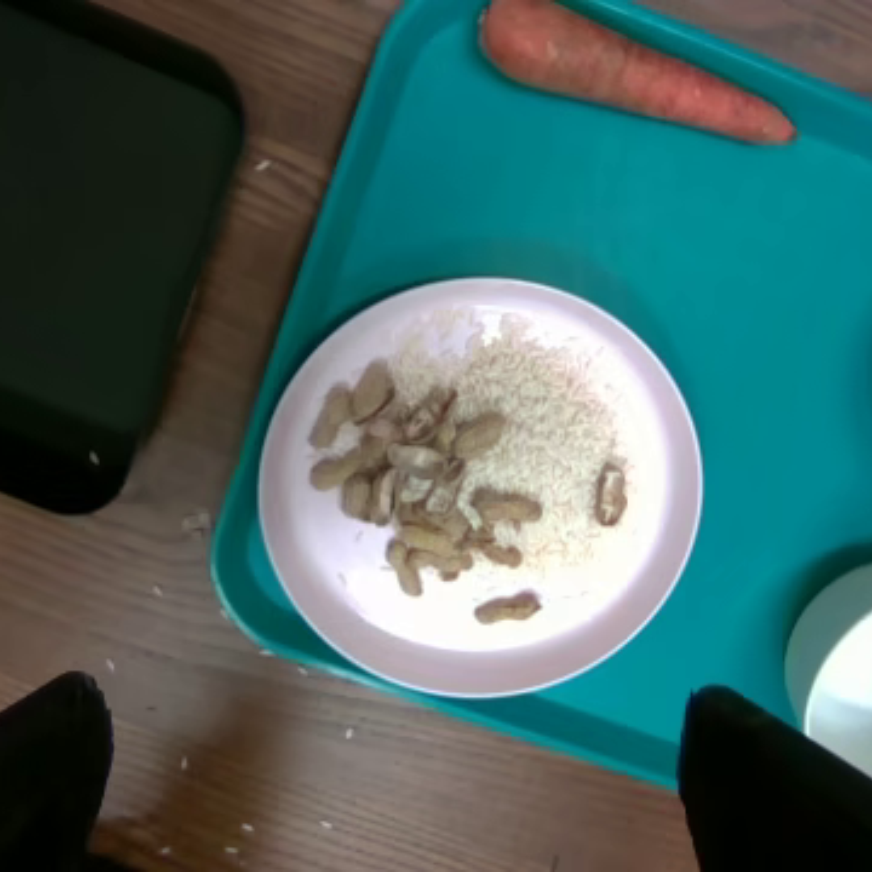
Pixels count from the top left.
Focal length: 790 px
need to line the fingers up with the carrot, which way, left or right? Answer in a sentence.
That's right.
What is the fingertip distance to the white plate seen at x=412, y=640 in inches? A rough figure will do. Tell me briefly.
About 11 inches.
From the tips of the fingers, how far forward along the approach axis is the carrot in inches? A rough figure will do. Tell me briefly.
Around 10 inches forward.
